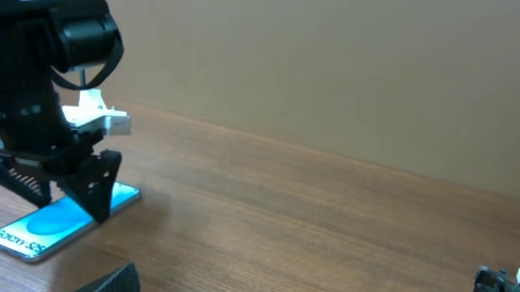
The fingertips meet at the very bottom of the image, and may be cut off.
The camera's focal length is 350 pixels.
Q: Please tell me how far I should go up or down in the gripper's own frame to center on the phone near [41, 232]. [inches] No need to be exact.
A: Down by 6 in.
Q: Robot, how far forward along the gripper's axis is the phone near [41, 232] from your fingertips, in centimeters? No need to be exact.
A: 22 cm.
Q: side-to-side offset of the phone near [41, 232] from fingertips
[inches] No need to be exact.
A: Left by 11 in.
